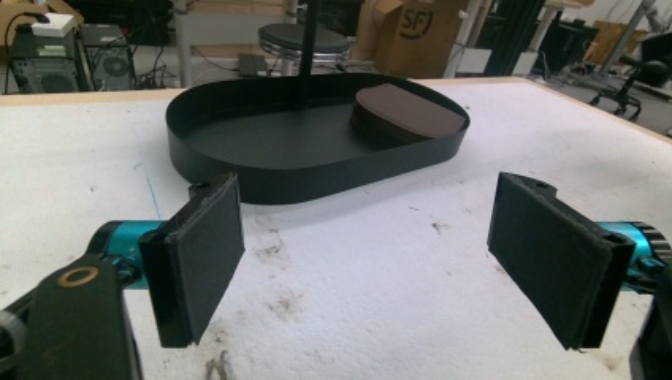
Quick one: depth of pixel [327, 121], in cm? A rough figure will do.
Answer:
About 36 centimeters
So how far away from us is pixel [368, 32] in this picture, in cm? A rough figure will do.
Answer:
About 280 centimeters
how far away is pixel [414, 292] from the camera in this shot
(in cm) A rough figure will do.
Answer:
About 20 centimeters
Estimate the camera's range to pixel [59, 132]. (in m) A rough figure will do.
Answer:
About 0.27 meters
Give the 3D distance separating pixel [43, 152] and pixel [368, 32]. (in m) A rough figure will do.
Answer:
About 2.88 meters
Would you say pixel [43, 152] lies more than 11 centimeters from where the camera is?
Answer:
Yes
